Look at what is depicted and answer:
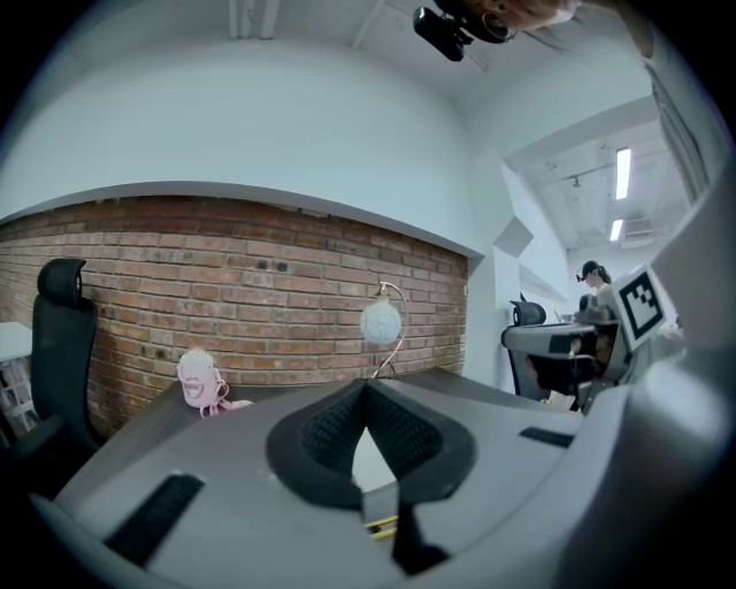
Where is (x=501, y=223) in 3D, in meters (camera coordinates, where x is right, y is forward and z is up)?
(0.786, 0.815, 0.411)

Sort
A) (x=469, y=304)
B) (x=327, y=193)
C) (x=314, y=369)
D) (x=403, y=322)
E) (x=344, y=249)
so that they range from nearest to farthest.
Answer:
(x=327, y=193) → (x=314, y=369) → (x=344, y=249) → (x=403, y=322) → (x=469, y=304)

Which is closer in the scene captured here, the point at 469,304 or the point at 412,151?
the point at 412,151

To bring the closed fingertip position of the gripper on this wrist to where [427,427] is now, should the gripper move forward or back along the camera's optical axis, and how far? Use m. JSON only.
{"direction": "back", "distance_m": 0.059}

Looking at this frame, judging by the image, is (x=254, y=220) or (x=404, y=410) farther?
(x=254, y=220)

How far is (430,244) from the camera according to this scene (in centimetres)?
90.8

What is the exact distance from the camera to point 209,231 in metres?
0.476

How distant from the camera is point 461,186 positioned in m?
0.874

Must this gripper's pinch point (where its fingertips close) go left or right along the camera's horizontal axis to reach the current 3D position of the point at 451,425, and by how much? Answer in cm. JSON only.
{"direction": "right", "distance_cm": 2.2}

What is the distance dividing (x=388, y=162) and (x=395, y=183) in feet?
0.355

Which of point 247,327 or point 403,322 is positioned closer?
point 247,327

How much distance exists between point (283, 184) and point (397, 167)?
0.495m

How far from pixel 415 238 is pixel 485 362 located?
0.828 meters

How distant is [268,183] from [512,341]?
1.218m

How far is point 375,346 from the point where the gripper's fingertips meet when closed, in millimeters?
650

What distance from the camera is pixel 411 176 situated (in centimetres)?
69.3

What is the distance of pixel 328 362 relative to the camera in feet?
2.116

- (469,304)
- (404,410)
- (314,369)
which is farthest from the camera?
(469,304)

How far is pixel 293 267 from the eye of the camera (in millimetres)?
608

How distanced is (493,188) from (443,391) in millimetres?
1181

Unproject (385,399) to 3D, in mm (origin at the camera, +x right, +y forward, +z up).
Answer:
(9, 75, -50)

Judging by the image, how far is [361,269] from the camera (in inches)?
28.55

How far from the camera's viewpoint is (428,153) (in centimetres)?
76.7

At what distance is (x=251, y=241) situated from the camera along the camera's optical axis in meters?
0.543

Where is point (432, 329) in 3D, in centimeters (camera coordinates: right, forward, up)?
(35.6, 88.3, -18.8)

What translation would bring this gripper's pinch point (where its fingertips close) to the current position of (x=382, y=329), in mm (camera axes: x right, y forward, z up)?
(38, 379, -47)

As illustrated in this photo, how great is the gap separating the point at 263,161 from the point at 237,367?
707mm
